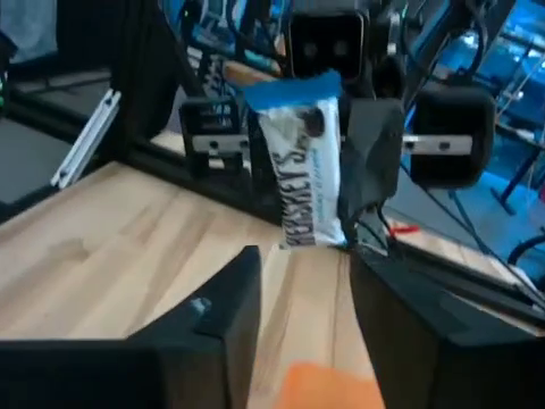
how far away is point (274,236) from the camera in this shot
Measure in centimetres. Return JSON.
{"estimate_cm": 53.6}

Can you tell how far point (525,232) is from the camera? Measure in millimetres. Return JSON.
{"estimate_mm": 3366}

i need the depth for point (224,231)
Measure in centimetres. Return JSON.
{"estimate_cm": 50.8}

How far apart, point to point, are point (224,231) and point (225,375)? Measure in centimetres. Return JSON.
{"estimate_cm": 45.3}

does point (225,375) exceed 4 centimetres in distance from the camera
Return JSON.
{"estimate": true}

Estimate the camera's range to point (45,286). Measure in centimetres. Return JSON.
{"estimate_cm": 34.0}

